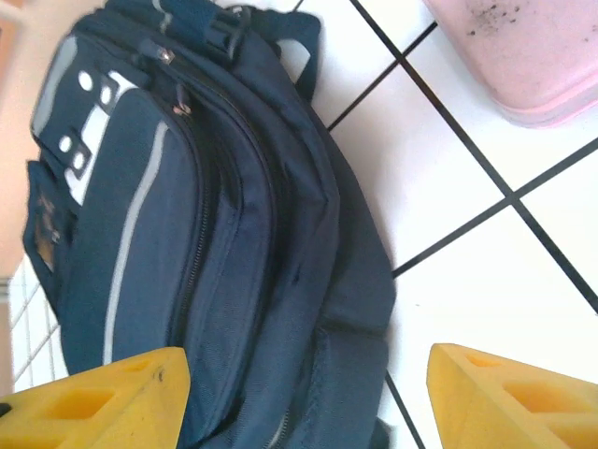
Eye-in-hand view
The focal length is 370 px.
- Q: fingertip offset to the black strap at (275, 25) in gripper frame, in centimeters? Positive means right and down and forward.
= (-2.0, -8.5, 23.6)
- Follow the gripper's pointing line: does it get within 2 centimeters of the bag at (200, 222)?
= Nope
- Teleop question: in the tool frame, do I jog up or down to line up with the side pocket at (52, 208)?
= down
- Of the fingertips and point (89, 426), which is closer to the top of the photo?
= The fingertips
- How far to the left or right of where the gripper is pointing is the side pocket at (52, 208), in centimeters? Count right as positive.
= -24.4
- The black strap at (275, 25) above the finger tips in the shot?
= Yep
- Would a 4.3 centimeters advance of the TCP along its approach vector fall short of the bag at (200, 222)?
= Yep
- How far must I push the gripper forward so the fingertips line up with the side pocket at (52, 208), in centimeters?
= 26.0
